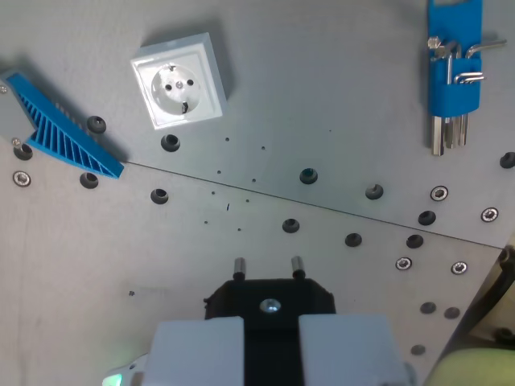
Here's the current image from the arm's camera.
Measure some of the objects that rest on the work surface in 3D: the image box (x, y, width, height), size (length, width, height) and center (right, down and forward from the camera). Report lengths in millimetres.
white power socket: [131, 33, 95, 96], [63, 62, 51], [-63, -98, 420] mm
blue ribbed plastic part: [6, 74, 118, 105], [120, 35, 34], [-177, -54, 451] mm

